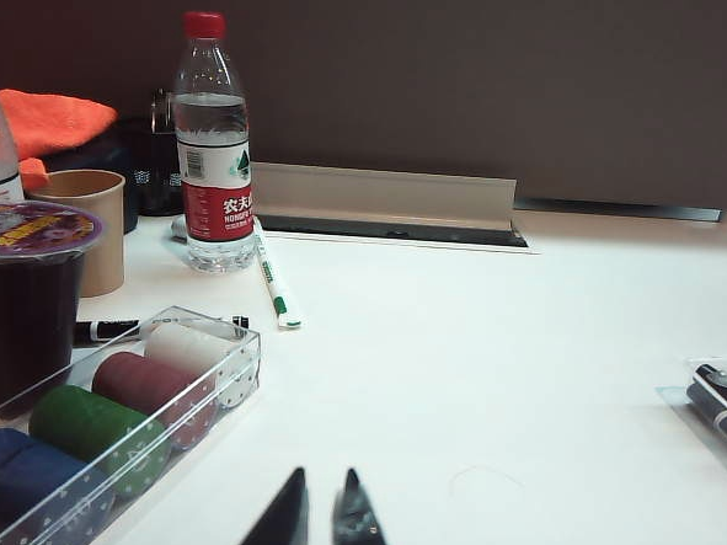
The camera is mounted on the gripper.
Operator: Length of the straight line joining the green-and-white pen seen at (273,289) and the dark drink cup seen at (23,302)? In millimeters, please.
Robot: They're about 220 mm apart.
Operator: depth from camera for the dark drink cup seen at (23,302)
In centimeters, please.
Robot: That's 31.2 cm.
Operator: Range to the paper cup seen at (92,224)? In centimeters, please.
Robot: 34.3 cm.
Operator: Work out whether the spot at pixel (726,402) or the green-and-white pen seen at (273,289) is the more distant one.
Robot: The green-and-white pen seen at (273,289) is farther.
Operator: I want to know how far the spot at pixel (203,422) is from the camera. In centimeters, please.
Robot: About 33.6 cm.
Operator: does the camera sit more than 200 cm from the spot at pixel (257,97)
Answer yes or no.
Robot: No
